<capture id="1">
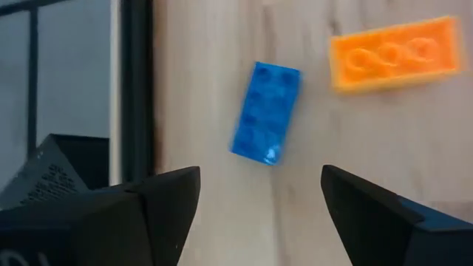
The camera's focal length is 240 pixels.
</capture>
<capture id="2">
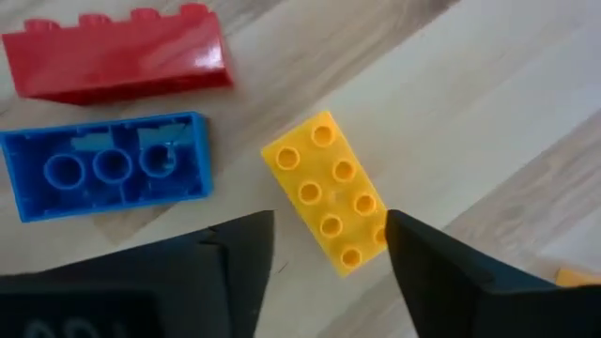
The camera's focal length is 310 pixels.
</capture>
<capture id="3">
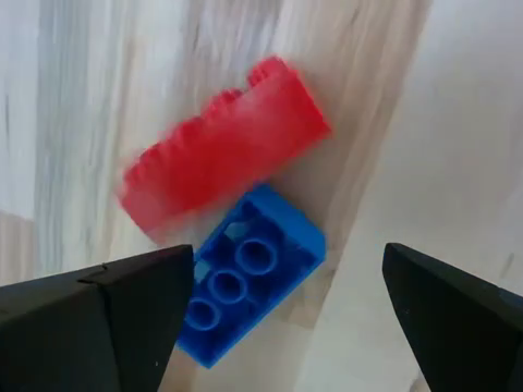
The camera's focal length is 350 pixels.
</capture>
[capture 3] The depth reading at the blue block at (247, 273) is 12.0 centimetres.
